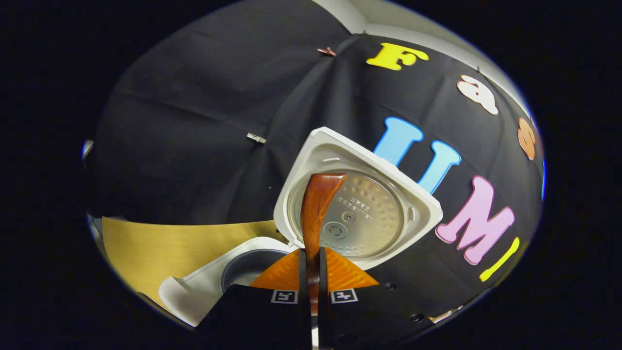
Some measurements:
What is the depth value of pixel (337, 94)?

roughly 60cm

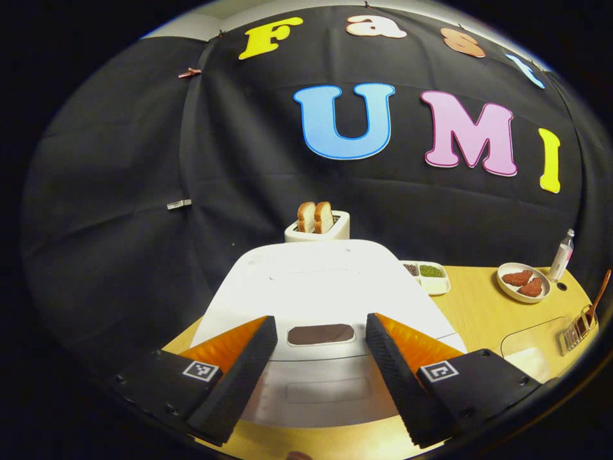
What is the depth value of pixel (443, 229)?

roughly 54cm

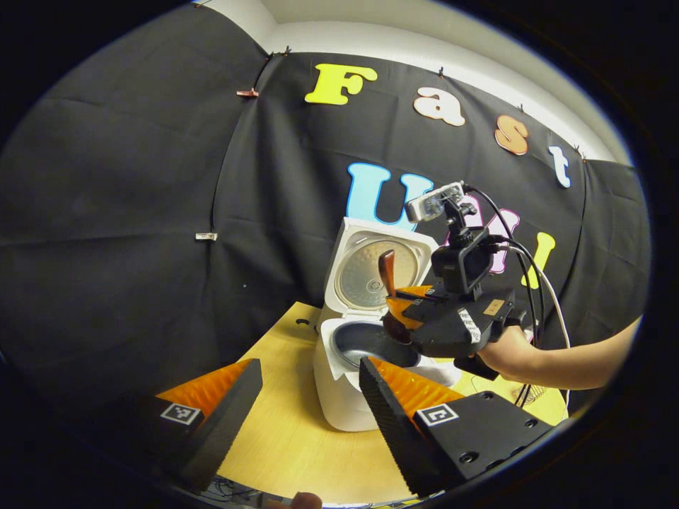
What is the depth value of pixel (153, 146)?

roughly 43cm

